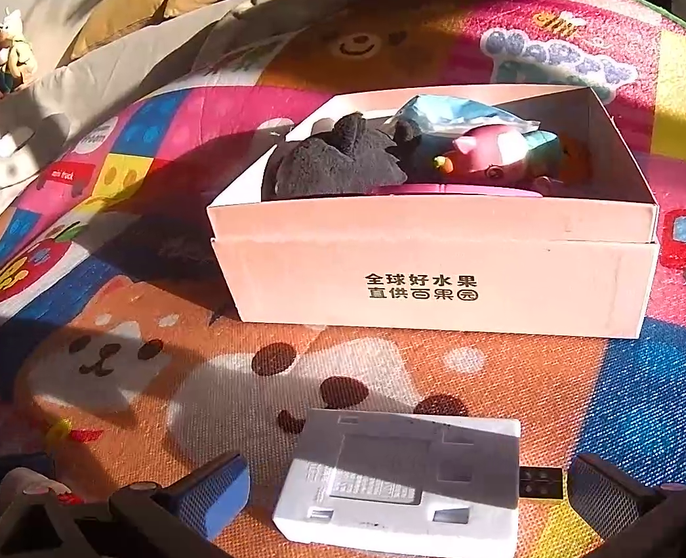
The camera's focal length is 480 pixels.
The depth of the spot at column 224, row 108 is 493 millimeters.
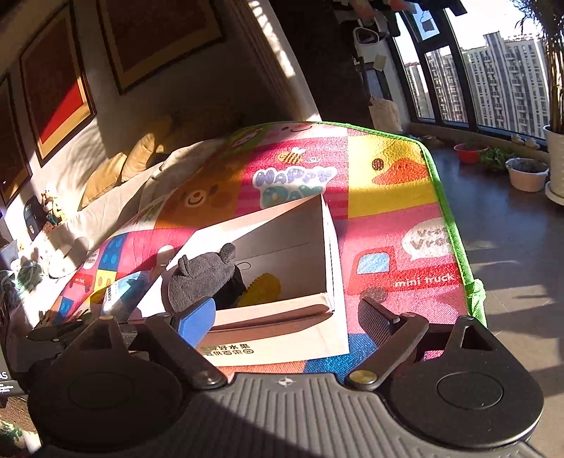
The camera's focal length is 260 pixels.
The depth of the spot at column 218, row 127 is 1060 millimeters.
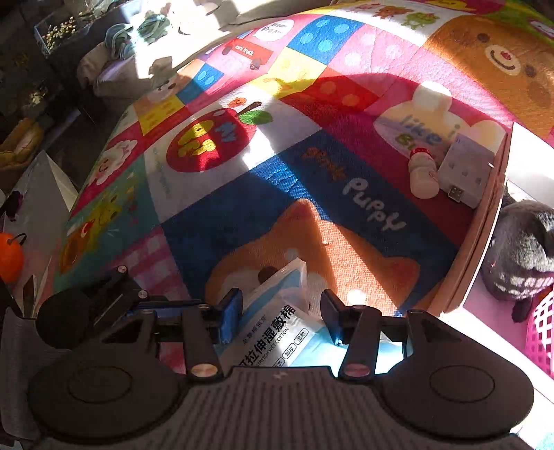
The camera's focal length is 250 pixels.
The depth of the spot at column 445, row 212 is 188 millimeters.
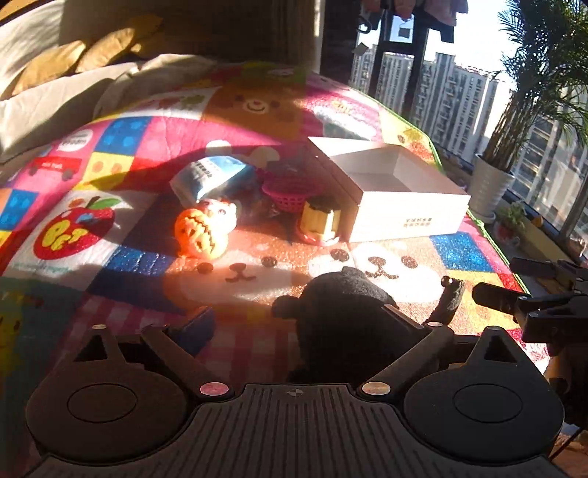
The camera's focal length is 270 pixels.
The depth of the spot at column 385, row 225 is 323 millimeters.
